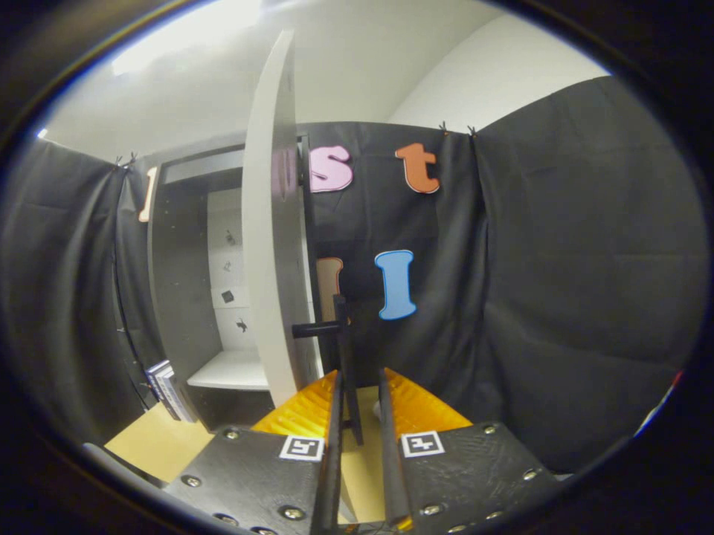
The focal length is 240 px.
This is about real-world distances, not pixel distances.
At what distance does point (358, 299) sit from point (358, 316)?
7.9cm

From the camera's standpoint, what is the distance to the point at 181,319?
0.471 metres

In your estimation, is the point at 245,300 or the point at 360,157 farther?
the point at 360,157

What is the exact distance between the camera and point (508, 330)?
0.795 m

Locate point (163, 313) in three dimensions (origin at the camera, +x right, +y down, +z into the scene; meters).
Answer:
(-0.423, 0.110, 0.401)

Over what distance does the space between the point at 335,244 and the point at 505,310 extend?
0.724 metres

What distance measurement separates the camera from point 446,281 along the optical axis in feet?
3.011

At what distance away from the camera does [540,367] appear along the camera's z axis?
613 millimetres

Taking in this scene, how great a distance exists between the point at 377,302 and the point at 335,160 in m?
0.635

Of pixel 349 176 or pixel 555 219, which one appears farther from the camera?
pixel 349 176

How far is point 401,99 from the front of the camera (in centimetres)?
171.7

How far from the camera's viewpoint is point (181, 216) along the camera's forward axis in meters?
0.513

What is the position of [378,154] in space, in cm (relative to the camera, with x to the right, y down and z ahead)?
(8.2, -51.4, 87.1)

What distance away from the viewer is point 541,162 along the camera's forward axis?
22.73 inches

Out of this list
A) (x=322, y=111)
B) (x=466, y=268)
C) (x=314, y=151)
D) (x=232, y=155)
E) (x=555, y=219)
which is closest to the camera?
(x=232, y=155)

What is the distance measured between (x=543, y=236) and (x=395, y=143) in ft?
2.303

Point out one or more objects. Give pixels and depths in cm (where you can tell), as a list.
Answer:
- white shelf (228,368): 52.4 cm
- cabinet (176,245): 49.0 cm
- thin black handle bar (344,335)
- tan tabletop (154,442)

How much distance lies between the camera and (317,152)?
2.685 feet
